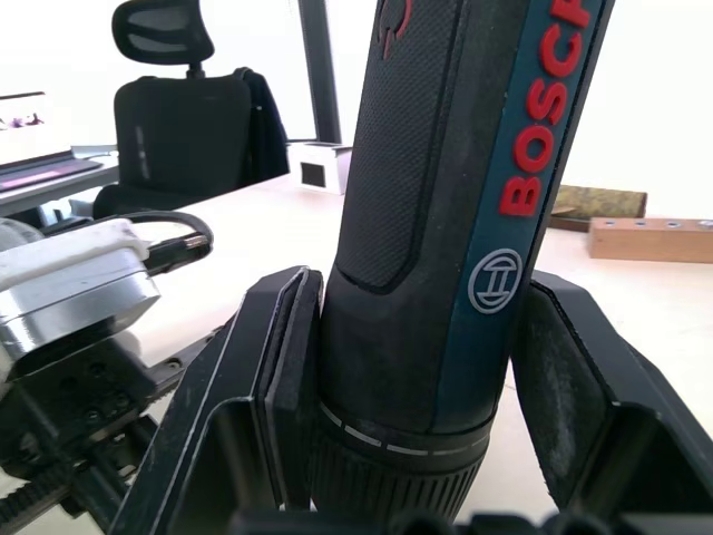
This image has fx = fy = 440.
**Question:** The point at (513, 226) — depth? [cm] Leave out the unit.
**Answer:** 6.5

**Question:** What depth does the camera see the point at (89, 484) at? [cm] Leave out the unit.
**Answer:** 13.4

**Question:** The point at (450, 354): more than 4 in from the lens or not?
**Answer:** no

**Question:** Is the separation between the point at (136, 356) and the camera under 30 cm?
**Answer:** yes

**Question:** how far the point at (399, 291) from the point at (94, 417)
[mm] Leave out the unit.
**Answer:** 123

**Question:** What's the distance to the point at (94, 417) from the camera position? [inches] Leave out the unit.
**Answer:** 5.4

